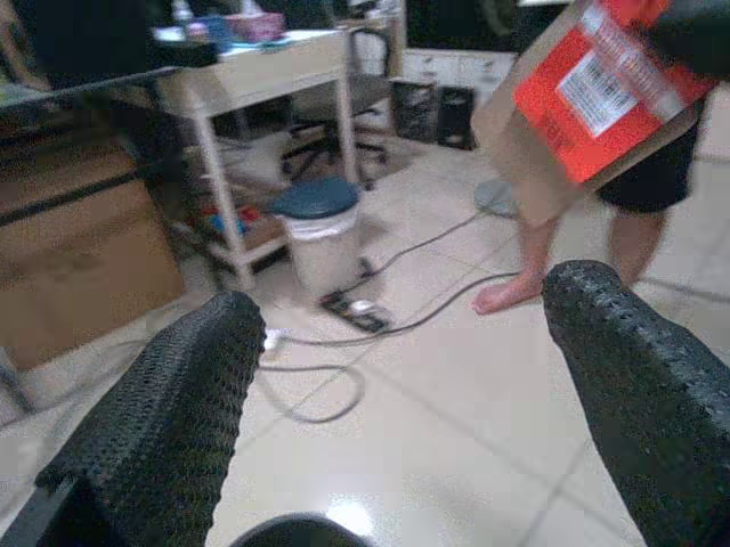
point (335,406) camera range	111.8 centimeters
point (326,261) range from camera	138.9 centimeters
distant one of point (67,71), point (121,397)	Point (67,71)
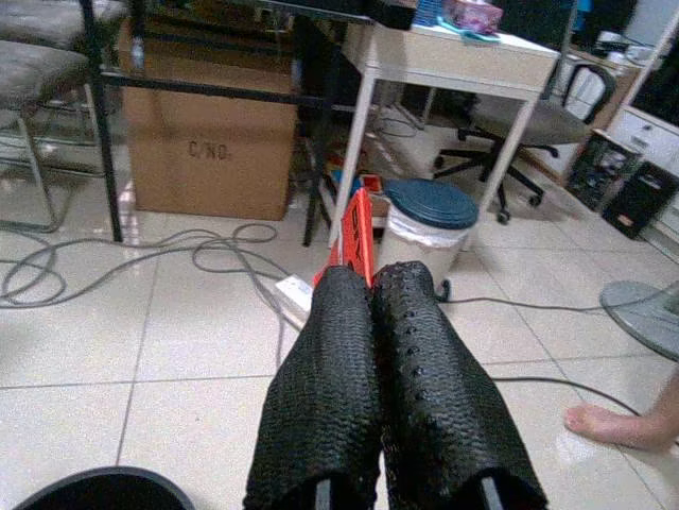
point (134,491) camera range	57.1 centimeters
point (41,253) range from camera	118.5 centimeters
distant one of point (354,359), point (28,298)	Point (28,298)
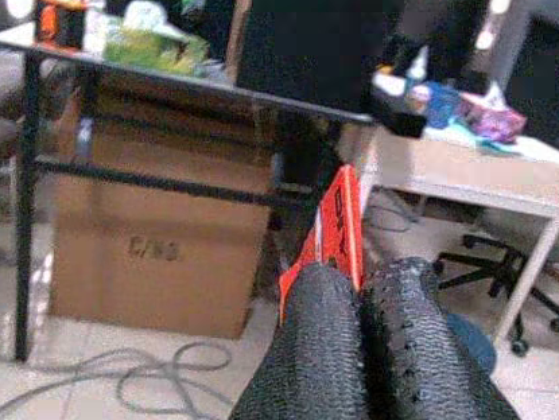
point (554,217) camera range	129.1 centimeters
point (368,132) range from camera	116.5 centimeters
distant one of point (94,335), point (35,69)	Point (94,335)
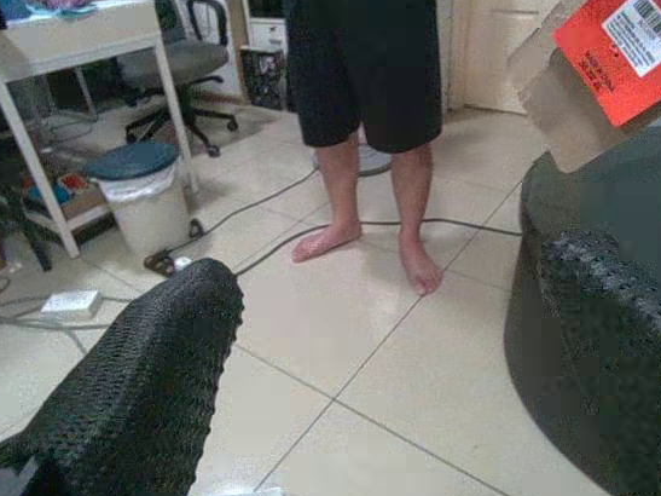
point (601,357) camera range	7.5 centimeters
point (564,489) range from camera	87.0 centimeters
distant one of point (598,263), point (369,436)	Point (369,436)
